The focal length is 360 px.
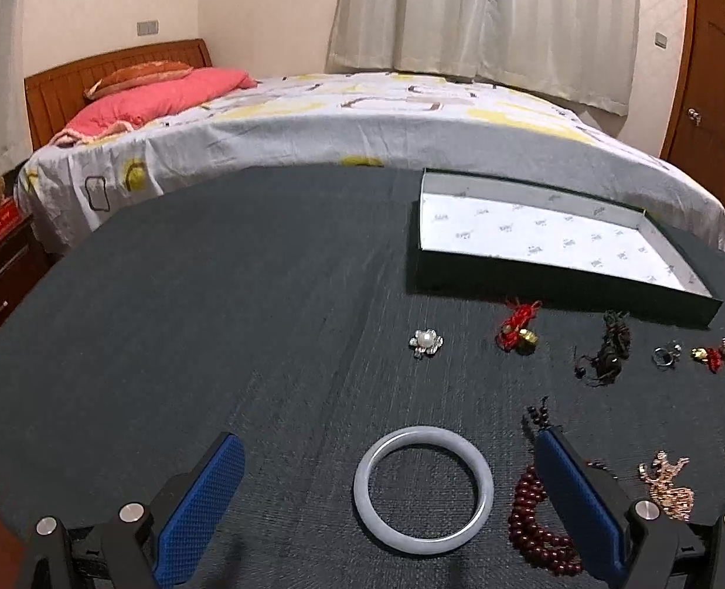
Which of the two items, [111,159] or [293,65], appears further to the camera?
[293,65]

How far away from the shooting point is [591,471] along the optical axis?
2.85 inches

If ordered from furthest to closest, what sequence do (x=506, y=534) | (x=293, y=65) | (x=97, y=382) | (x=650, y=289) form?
(x=293, y=65), (x=650, y=289), (x=97, y=382), (x=506, y=534)

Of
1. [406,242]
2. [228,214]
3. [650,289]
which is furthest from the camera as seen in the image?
[228,214]

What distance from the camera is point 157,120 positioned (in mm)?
895

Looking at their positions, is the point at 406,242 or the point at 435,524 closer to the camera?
the point at 435,524

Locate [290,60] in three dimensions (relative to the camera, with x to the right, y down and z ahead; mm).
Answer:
(-441, -1389, 1767)

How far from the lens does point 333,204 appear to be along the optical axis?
43.9cm

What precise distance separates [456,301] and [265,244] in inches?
7.84

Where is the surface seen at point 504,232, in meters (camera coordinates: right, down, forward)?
(0.153, -0.070, 0.367)

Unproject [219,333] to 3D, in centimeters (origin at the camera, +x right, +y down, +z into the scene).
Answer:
(-10.7, 2.7, 25.3)

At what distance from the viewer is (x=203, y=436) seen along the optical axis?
0.18 m

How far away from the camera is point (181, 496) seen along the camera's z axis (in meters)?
0.07

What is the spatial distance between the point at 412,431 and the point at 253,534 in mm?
99

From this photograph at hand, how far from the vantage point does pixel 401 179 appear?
53.3cm

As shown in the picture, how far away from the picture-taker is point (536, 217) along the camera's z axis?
40.2 cm

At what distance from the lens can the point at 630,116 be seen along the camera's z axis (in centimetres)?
149.5

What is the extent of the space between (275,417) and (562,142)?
64.7 centimetres

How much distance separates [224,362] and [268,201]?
0.28m

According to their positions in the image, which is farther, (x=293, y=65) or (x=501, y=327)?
(x=293, y=65)

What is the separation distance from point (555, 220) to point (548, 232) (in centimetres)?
4.6

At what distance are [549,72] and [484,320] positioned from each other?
191.8cm

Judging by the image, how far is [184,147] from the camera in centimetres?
67.9
